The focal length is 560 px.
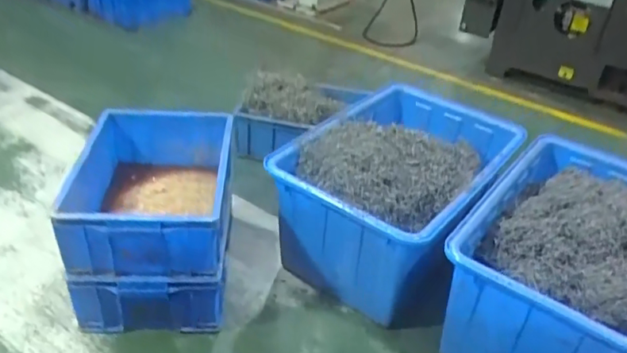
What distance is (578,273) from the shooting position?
3.702ft

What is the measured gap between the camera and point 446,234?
48.86 inches

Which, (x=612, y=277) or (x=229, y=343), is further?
(x=229, y=343)

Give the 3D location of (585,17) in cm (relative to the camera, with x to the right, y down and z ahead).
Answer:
(123.3, -72.2, 252.7)

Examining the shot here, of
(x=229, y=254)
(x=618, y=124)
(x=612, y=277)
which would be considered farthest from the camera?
(x=618, y=124)

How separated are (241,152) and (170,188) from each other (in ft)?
1.703

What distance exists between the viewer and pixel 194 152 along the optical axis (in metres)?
1.613

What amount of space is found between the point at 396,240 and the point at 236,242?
21.69 inches

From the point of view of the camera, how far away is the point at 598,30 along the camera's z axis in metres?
2.548

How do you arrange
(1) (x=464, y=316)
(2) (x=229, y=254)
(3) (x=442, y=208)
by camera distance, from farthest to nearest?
(2) (x=229, y=254) > (3) (x=442, y=208) > (1) (x=464, y=316)

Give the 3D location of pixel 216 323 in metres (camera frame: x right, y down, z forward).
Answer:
(-0.236, 0.357, 1.351)

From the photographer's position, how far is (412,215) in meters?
1.288

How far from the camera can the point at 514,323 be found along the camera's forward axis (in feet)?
3.778

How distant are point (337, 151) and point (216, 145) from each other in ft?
1.241

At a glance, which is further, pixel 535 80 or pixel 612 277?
pixel 535 80

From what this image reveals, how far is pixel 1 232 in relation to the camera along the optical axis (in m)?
1.581

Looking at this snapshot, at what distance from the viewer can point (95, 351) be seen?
1292mm

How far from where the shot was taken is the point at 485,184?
1377 mm

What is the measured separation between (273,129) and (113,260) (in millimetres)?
794

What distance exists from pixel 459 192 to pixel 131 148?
3.086 ft

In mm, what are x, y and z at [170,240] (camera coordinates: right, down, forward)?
(-305, 136, 1186)

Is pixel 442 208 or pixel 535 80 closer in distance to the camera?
pixel 442 208

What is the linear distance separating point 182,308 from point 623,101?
2191mm
